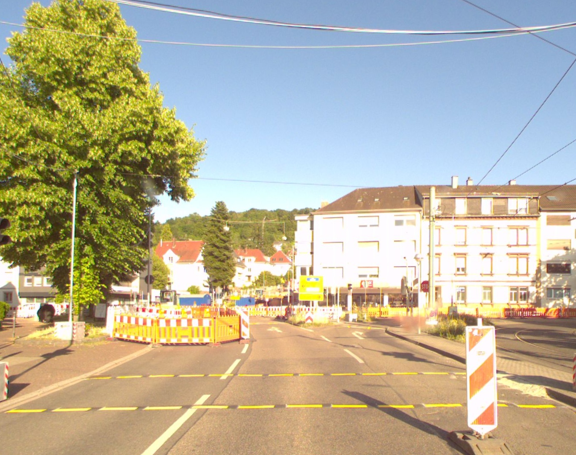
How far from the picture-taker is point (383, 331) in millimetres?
21875

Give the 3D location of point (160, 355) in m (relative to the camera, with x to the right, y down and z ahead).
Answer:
(-3.89, 3.86, 12.45)

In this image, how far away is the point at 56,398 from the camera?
6.85 meters

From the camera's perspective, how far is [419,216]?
47.7m

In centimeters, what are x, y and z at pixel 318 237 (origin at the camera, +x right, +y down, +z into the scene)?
(375, 138, 5039)

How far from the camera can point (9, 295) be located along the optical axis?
219 ft

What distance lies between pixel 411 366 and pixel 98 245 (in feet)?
44.1

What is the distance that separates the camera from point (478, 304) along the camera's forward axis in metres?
45.1

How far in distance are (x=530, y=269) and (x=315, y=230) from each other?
24961 mm

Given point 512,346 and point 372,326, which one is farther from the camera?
point 372,326

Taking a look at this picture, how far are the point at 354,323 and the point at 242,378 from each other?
70.3 ft

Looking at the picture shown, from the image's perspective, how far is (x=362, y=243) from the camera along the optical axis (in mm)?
49068

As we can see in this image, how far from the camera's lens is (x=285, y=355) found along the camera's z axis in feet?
38.0

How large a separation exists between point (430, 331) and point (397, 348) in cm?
655

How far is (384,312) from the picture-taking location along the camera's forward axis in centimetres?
4071

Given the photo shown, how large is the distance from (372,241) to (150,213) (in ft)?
94.2

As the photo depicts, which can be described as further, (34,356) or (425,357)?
(34,356)

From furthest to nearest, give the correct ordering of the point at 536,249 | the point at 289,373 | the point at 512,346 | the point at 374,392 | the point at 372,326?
the point at 536,249
the point at 372,326
the point at 512,346
the point at 289,373
the point at 374,392

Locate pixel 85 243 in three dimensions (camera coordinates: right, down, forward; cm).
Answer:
(-820, 73, 1751)

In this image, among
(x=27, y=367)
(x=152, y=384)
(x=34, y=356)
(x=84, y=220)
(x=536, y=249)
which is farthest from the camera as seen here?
(x=536, y=249)

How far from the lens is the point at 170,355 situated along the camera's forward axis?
40.6 feet

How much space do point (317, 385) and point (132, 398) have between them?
3.19 m
